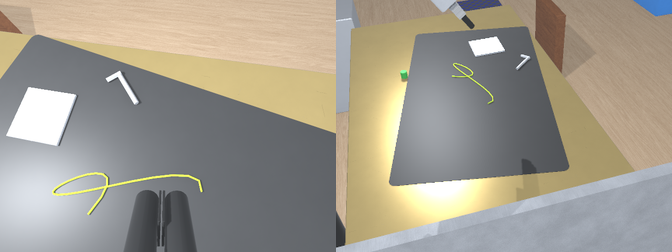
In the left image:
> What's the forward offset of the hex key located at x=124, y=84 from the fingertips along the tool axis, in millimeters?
281mm
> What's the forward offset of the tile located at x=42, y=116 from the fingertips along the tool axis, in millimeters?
264mm
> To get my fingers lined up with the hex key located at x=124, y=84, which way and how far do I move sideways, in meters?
0.070m left
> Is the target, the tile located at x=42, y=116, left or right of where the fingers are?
left
